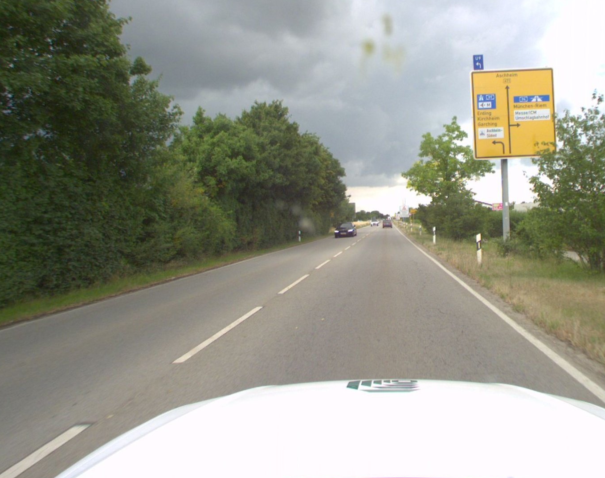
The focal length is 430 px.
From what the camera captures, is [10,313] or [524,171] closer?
[10,313]

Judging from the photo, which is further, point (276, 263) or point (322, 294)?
point (276, 263)

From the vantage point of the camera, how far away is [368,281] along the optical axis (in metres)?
10.5

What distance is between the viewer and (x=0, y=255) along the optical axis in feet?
33.0

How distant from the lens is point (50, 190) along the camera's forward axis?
1113 centimetres

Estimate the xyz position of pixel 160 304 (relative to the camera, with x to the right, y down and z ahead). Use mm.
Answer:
(-2828, 1312, 9752)

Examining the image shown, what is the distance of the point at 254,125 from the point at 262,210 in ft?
17.2

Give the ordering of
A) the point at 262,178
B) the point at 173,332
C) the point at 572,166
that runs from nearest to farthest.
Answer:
the point at 173,332 < the point at 572,166 < the point at 262,178

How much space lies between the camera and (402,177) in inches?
1113

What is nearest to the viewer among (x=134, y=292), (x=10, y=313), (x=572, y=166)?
(x=572, y=166)

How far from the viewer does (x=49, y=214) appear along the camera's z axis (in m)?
11.0

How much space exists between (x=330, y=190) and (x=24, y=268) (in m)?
39.3

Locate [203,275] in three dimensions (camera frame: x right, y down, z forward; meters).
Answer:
(-3.11, 1.18, 15.20)

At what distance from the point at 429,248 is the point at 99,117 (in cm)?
1479

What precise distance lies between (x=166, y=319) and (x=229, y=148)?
1548cm

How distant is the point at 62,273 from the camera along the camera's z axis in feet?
38.1

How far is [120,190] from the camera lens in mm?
13963

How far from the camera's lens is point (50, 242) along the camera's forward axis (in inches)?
438

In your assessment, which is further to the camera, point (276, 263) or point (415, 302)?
point (276, 263)

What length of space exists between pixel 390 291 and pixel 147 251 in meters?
9.25

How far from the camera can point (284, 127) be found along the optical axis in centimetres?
2726

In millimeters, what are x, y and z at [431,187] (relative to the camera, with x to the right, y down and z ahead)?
(7790, -3021, 24705)

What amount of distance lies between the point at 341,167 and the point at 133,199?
39062 mm
